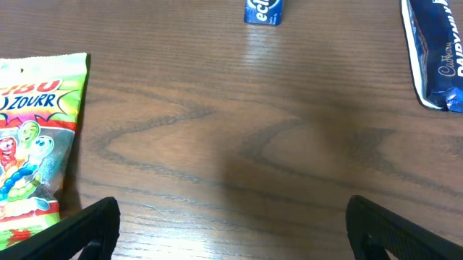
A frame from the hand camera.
### Please tell me how far I should go up or down in the gripper frame to center on the small blue packet near column 265, row 14. Measure in inches. Spell it out.
Three inches up

### How would the gripper need to translate, in its own coordinates, for its tips to touch the dark blue chocolate bar wrapper near column 430, row 25 (inches)? Spell it out.
Seven inches right, three inches up, six inches forward

### Check whether the candy packet near column 42, row 80 lies right of the TCP.
No

